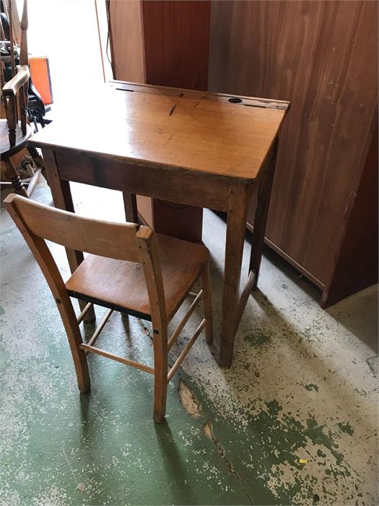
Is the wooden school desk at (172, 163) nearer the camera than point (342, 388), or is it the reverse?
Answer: wooden school desk at (172, 163)
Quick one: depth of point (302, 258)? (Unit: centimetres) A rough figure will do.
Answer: 207
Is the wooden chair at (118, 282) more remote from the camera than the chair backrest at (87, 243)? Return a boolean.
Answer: true
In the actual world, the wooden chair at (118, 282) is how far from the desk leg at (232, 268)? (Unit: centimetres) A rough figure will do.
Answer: 31
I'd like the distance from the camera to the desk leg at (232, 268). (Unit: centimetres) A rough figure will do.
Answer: 152
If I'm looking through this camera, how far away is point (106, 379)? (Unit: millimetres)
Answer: 1761
